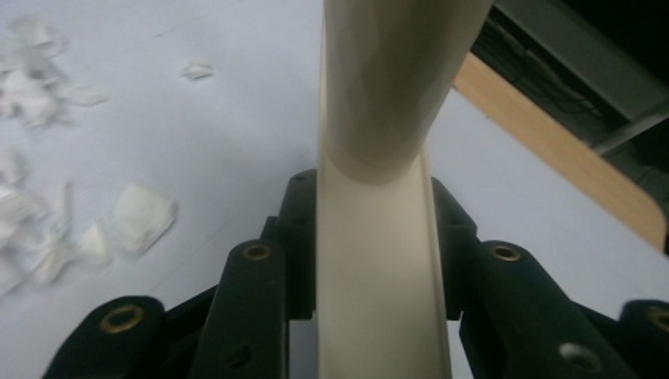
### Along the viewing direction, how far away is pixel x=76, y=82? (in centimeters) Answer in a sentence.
The distance between the lens and pixel x=76, y=82 is 18.3 centimeters.

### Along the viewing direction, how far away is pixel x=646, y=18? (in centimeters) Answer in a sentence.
The distance between the lens and pixel x=646, y=18 is 109.1 centimeters.

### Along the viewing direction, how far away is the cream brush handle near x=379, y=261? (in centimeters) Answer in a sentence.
The distance between the lens and the cream brush handle near x=379, y=261 is 7.7 centimeters.

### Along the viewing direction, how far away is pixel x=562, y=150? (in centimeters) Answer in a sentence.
The distance between the lens and pixel x=562, y=150 is 31.8 centimeters.

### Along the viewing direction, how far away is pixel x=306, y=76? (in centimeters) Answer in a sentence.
The distance between the lens and pixel x=306, y=76 is 23.9 centimeters.

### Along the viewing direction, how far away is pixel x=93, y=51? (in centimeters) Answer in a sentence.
The distance between the lens and pixel x=93, y=51 is 19.5 centimeters.

